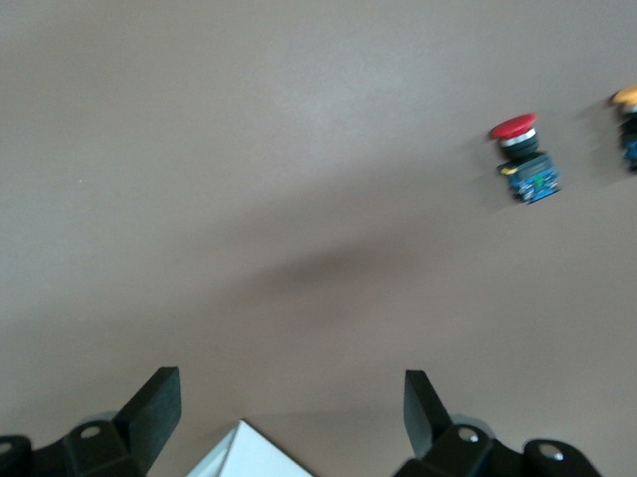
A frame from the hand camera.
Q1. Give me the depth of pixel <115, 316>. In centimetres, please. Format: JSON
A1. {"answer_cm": 45.1}

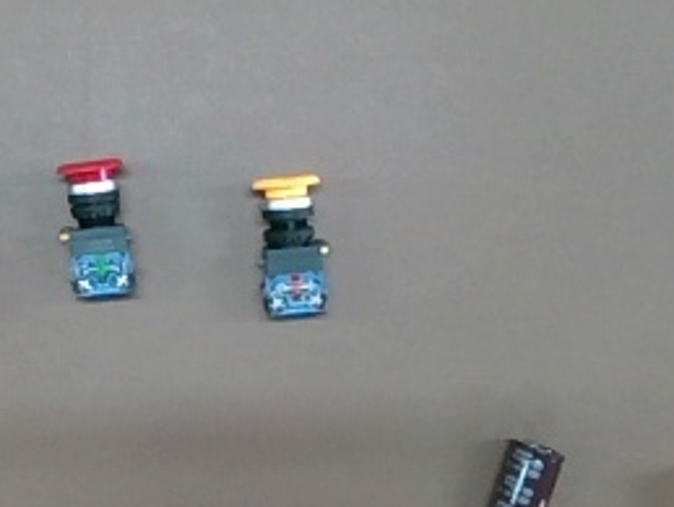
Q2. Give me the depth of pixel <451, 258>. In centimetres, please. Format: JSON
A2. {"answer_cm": 61.8}

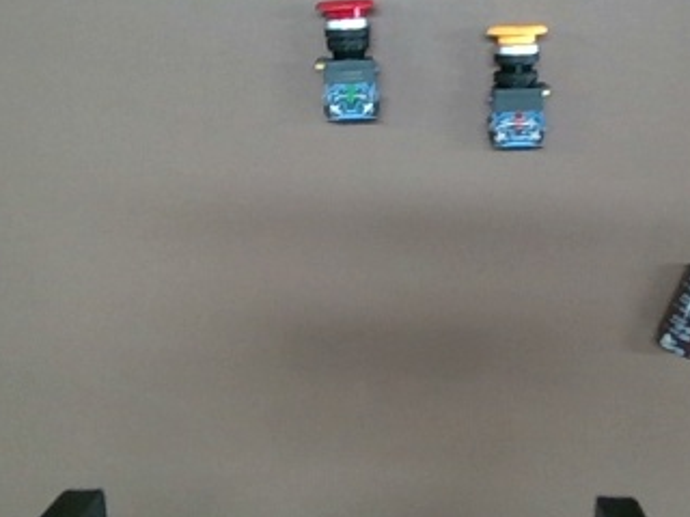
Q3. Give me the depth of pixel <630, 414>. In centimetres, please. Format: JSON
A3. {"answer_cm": 60.7}

